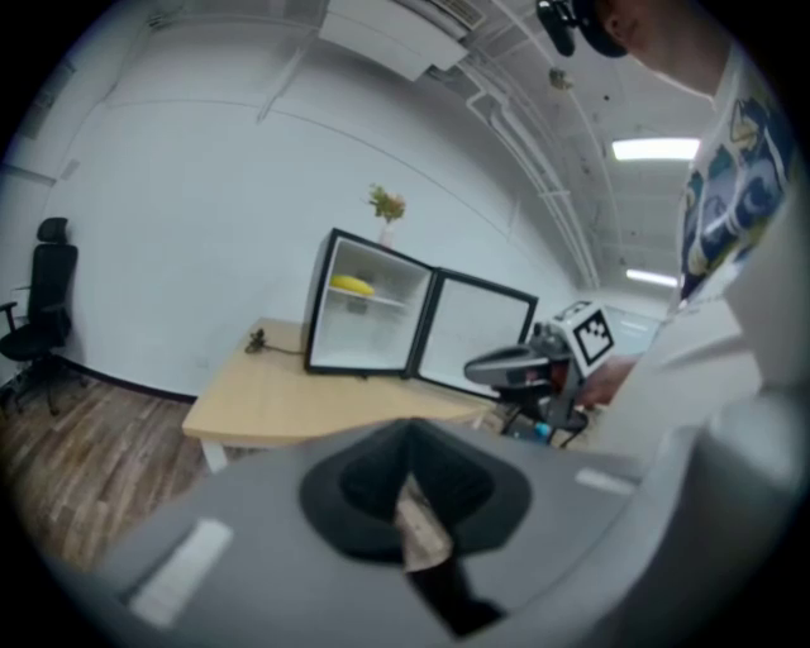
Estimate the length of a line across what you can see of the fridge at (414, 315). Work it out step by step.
Actual span ≈ 46.4 cm
Endpoints: (395, 375), (431, 265)
Span in pixels = √((431 - 395)² + (375 - 265)²) = 116 px
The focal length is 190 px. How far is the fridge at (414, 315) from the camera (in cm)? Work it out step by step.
Depth = focal length · actual span / span in pixels = 190 · 46.4 / 116 = 76.0 cm
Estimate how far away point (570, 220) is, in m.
2.097
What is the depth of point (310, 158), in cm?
95.2
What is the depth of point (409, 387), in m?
0.726
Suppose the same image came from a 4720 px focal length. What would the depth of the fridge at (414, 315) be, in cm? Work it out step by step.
Depth = focal length · actual span / span in pixels = 4720 · 46.4 / 116 = 1888.0 cm
